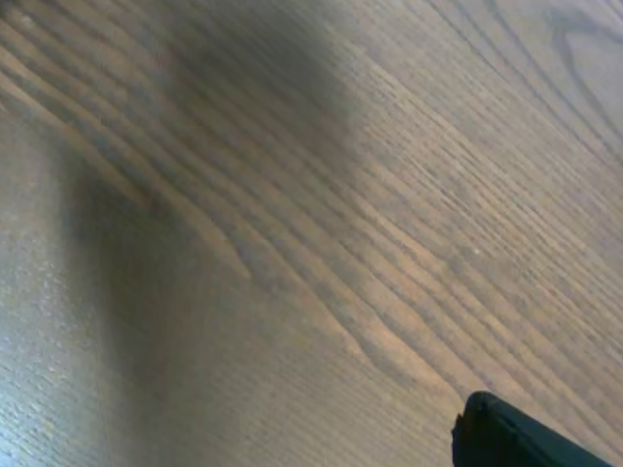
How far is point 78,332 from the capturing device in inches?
9.41

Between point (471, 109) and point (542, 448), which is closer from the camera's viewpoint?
point (542, 448)

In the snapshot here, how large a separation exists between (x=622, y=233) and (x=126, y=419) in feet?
1.056

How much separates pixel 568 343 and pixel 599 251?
0.206 ft

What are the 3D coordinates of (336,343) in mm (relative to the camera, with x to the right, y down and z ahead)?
(11, 55, 295)

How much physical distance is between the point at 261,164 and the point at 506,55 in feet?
0.596

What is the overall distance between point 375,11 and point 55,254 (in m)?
0.221

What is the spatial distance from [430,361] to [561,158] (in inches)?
6.21

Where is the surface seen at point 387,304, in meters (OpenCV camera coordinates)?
(0.038, 0.037, 0.311)

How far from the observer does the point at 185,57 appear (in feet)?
0.910

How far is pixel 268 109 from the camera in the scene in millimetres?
295

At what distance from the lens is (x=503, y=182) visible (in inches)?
14.10

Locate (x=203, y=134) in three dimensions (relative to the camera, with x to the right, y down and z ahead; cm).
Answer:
(-5.3, -4.9, 27.7)

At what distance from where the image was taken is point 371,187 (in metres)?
0.316

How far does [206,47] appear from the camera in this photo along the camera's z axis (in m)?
0.283

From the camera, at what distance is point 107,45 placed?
0.260m

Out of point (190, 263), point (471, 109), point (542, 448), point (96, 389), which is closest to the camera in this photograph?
point (542, 448)

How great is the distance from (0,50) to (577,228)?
339 millimetres

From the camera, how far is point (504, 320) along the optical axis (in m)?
0.345

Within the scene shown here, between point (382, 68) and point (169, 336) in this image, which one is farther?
point (382, 68)

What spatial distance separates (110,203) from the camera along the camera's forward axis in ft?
0.827

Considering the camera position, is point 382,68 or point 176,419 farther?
point 382,68

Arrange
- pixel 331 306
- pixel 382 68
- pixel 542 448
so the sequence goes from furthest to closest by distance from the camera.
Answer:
pixel 382 68
pixel 331 306
pixel 542 448
